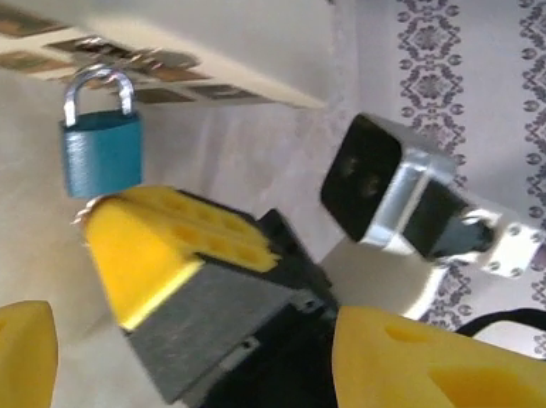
Q1. Using top-left origin pixel coordinates, which of the silver shackle or the padlock has the minimum vertical coordinate? Format: JSON
A1. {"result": "the silver shackle"}

Q2. Would someone who claims the silver shackle lies right of the image centre be mistaken? Format: JSON
A2. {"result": "yes"}

